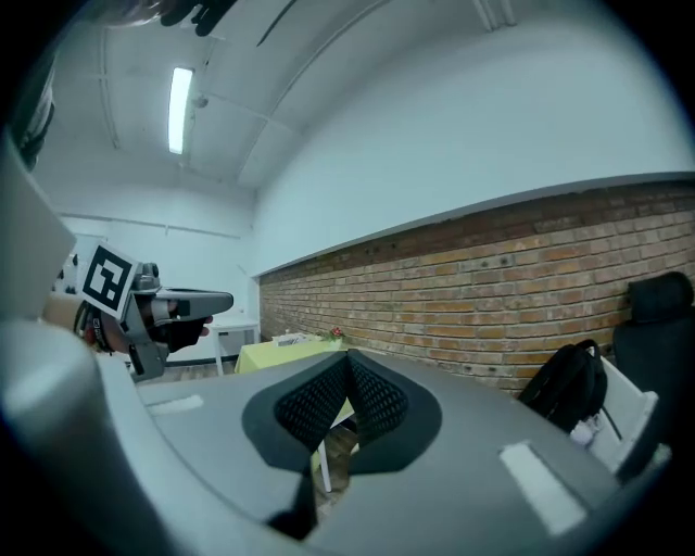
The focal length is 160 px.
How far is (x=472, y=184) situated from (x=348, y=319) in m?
1.053

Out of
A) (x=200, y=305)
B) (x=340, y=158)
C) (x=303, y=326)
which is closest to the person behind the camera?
(x=200, y=305)

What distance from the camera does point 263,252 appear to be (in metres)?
2.161

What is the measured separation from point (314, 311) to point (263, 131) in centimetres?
228.3

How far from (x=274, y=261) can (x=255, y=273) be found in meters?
0.812

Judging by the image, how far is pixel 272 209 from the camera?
2.071m

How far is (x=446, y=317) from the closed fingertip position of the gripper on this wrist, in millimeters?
773

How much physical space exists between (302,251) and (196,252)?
219.6cm

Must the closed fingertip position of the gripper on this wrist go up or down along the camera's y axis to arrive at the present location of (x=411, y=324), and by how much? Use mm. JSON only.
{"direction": "down", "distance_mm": 226}

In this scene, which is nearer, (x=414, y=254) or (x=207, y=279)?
(x=414, y=254)

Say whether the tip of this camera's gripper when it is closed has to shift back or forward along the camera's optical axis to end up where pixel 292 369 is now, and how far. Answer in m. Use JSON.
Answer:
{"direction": "back", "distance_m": 0.025}

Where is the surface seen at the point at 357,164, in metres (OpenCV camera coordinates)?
(0.070, -0.712, 0.981)

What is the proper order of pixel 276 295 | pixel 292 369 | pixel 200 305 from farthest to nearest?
pixel 276 295 → pixel 200 305 → pixel 292 369

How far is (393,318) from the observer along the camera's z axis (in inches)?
35.06

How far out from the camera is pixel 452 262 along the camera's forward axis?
0.698m

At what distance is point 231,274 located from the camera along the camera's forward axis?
249.1cm

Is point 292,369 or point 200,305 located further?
point 200,305

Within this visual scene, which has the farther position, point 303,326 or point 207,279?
point 207,279

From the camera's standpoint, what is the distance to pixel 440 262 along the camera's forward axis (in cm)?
73.8

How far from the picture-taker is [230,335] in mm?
2213

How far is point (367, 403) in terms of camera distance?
82mm

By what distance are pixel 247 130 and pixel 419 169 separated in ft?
7.651

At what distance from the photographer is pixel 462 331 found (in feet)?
2.082

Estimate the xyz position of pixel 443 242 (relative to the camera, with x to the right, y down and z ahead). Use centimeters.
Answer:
(47.1, -14.1, 73.1)

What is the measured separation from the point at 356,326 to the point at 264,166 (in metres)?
2.736

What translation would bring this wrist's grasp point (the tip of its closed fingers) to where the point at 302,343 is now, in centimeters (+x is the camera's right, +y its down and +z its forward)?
(-32.7, 48.7, 104.0)

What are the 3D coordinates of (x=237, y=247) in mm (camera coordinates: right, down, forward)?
(-1958, -435, 2600)
